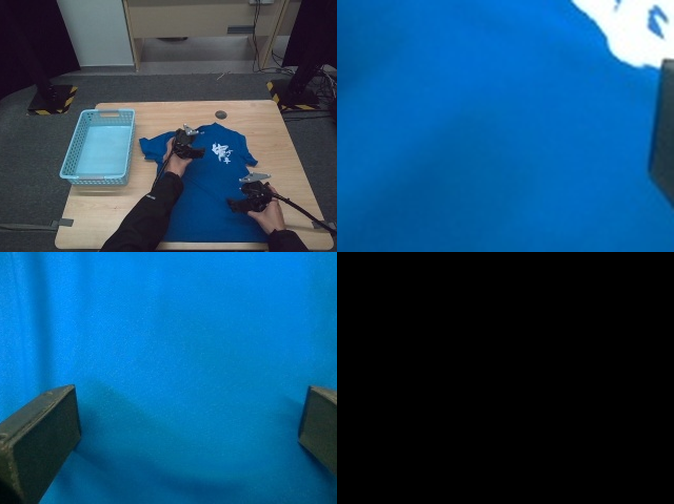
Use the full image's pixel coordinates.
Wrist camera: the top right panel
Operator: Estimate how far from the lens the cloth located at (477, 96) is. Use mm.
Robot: about 156 mm
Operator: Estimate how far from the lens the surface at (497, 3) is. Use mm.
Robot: about 171 mm
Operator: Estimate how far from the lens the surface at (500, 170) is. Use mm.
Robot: about 148 mm
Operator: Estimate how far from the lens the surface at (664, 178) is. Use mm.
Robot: about 106 mm
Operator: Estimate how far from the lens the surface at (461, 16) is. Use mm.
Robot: about 167 mm
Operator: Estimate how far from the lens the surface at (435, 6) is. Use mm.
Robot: about 167 mm
